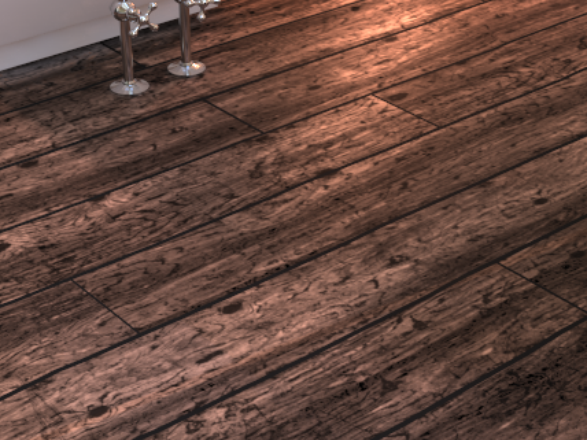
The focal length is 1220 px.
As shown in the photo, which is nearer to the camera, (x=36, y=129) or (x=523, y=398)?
(x=523, y=398)

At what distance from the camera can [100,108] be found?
263 centimetres

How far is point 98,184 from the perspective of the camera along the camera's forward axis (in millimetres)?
2352

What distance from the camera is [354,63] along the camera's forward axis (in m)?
2.84

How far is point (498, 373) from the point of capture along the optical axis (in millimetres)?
1880

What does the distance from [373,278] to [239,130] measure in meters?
0.60

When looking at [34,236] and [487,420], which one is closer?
[487,420]

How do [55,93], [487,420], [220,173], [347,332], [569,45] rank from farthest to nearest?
[569,45]
[55,93]
[220,173]
[347,332]
[487,420]

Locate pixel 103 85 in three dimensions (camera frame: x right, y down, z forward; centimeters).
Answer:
(-42, -30, 272)

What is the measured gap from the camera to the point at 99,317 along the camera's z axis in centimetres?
198

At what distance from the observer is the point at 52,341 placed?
1927 millimetres

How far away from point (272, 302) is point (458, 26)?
1258 mm

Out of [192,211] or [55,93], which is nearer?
[192,211]

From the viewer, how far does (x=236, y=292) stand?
2.05 m

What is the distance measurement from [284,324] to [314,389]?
0.56ft

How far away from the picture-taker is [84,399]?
1810 millimetres

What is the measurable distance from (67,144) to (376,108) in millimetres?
664

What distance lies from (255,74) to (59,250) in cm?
81

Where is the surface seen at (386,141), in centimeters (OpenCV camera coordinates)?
(19, -16, 251)

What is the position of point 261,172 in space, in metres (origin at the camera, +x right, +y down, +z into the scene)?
(-0.06, -0.09, 2.40)

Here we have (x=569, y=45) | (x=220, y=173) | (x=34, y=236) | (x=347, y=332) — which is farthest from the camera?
(x=569, y=45)

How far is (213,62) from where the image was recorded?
2838 mm

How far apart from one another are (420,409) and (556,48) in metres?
1.38
